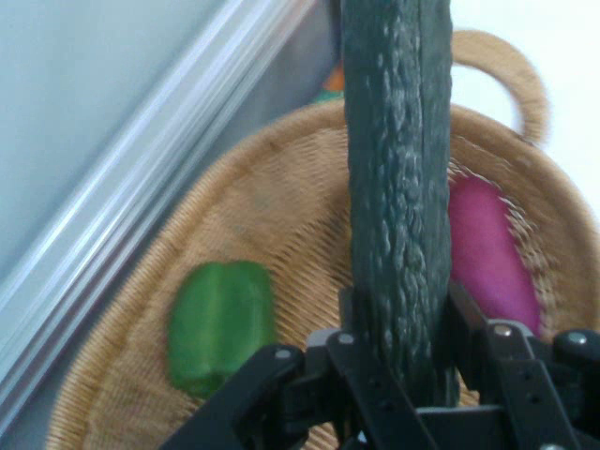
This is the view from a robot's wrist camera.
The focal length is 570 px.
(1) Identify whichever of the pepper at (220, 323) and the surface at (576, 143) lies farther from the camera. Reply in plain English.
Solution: Of the pepper at (220, 323) and the surface at (576, 143), the one with the larger depth is the surface at (576, 143).
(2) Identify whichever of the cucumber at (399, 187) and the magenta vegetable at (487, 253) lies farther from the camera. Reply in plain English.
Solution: Of the cucumber at (399, 187) and the magenta vegetable at (487, 253), the one with the larger depth is the magenta vegetable.
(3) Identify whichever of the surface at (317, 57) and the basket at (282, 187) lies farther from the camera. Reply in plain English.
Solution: Of the surface at (317, 57) and the basket at (282, 187), the one with the larger depth is the surface at (317, 57).
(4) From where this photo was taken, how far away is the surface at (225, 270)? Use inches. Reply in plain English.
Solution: From the lens, the surface at (225, 270) is about 13.9in away.
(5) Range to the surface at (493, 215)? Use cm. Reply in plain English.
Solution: The z-distance from the camera to the surface at (493, 215) is 35.1cm.
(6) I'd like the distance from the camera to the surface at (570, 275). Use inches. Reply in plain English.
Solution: In this image, the depth of the surface at (570, 275) is roughly 13.2in.
